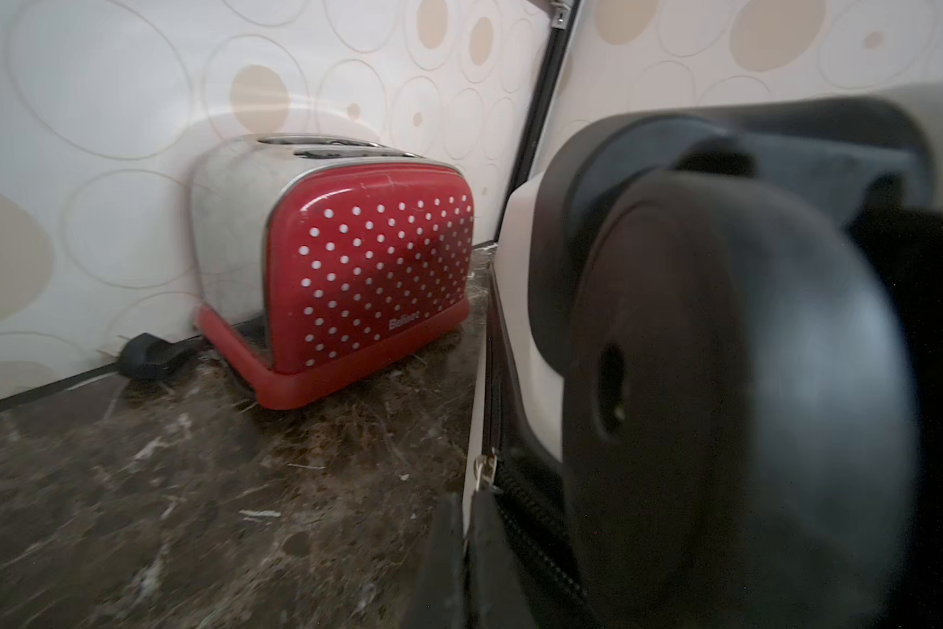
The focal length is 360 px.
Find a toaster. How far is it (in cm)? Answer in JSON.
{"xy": [332, 224], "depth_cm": 28.0}
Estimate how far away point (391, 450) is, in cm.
31.6
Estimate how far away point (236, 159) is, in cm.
30.2
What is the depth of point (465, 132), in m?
0.621
